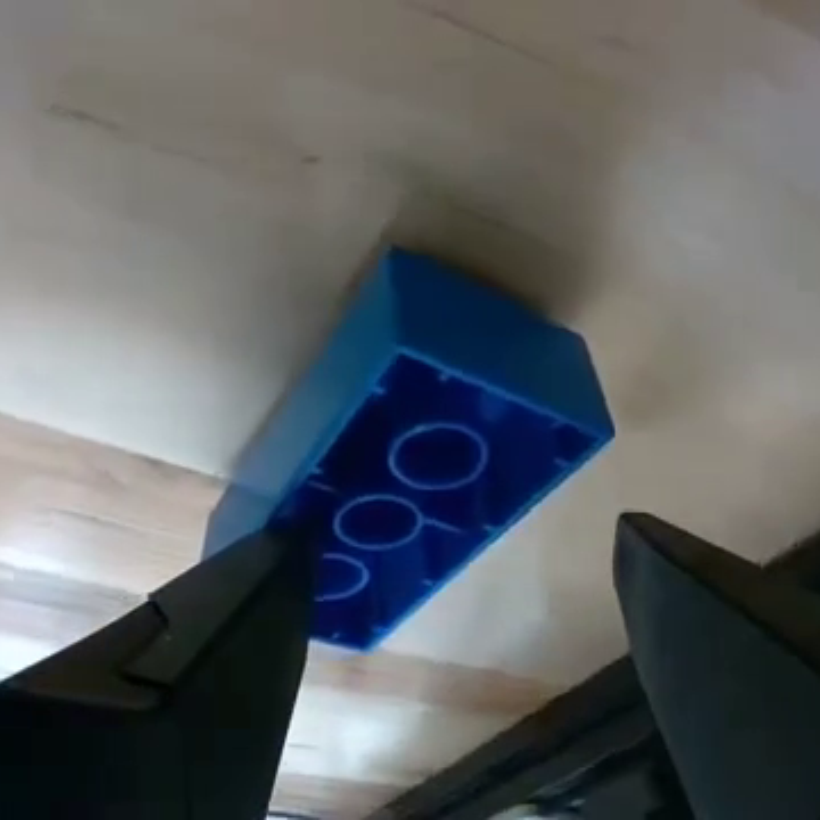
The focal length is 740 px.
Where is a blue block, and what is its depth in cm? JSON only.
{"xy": [438, 420], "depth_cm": 9.3}
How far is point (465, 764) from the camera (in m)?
0.227
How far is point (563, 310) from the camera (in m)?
0.104
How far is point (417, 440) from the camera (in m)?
0.099
